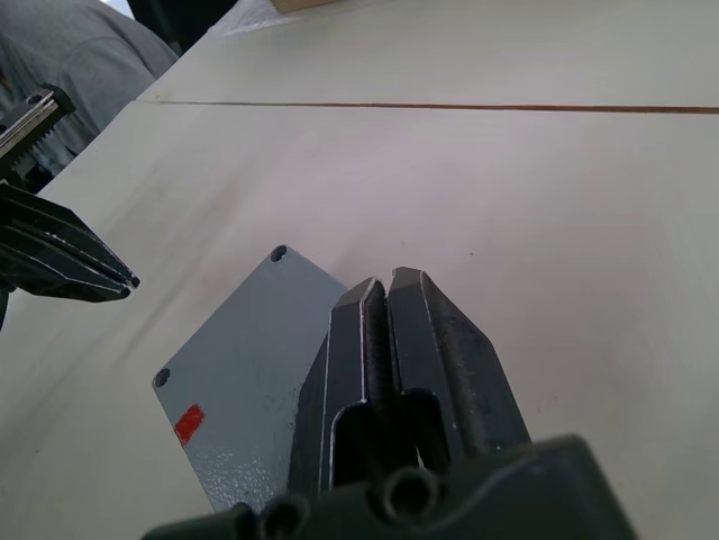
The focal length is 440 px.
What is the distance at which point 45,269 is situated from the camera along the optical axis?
0.174 m

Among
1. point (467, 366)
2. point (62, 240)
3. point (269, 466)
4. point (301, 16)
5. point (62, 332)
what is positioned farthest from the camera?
point (301, 16)

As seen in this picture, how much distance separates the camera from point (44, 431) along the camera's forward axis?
24.6cm

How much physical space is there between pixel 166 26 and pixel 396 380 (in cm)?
104.5

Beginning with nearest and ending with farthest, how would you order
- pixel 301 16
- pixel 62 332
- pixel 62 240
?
pixel 62 240, pixel 62 332, pixel 301 16

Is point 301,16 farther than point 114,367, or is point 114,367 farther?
point 301,16

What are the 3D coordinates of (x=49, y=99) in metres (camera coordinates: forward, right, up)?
(0.186, -0.133, 0.072)

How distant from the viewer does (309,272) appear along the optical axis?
14.1cm

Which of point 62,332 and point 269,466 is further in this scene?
point 62,332

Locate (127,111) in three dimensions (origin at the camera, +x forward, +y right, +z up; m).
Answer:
(0.572, -0.304, 0.204)

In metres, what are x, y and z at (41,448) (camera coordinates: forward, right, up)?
(0.245, -0.179, -0.102)

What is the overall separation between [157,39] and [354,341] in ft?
3.113

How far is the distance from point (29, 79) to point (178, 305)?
84.5 cm

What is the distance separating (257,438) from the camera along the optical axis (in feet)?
0.361

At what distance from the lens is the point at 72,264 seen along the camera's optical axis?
0.605ft

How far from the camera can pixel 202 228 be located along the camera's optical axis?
29.6 cm

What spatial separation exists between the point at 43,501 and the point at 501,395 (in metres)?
0.245

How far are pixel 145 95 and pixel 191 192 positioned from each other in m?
0.298

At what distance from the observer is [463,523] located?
0.048 m

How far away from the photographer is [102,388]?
0.238 meters

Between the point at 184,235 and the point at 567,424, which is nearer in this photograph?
the point at 567,424

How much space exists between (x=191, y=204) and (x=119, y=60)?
0.635 metres

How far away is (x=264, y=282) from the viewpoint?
148 mm
